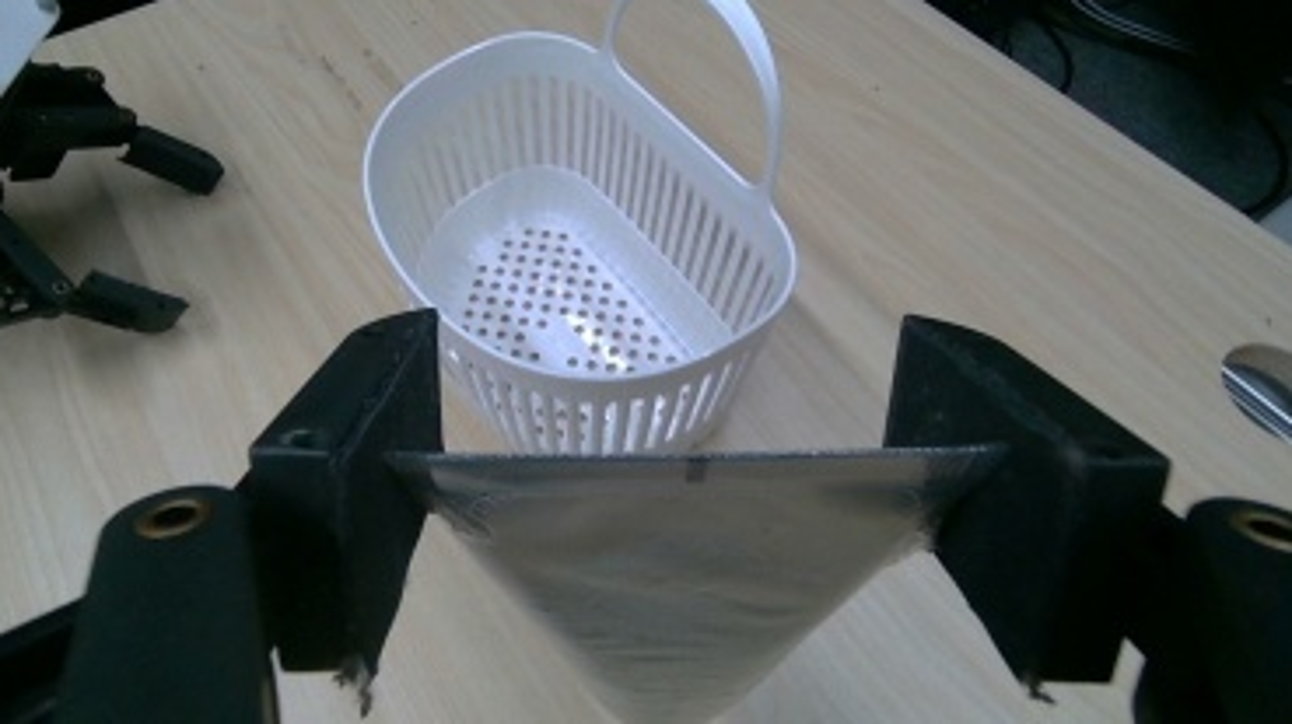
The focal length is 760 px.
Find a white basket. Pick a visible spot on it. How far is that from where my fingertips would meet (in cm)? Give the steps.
Where the fingertips would meet: pixel (650, 348), depth ≈ 11.2 cm
White basket: pixel (589, 243), depth ≈ 36.6 cm
Ahead = object depth - fingertip depth = 36.6 - 11.2 = 25.4 cm
Right of the fingertips ≈ -0.9 cm
Down from the fingertips ≈ -3.6 cm
Straight-line distance = √(ahead² + right² + down²) = √(25.4² + (-0.9)² + (-3.6)²) = 25.7 cm
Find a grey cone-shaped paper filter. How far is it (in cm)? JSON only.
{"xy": [681, 557], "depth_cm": 7.7}
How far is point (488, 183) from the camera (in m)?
0.348
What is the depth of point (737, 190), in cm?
26.2
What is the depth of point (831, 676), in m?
0.269
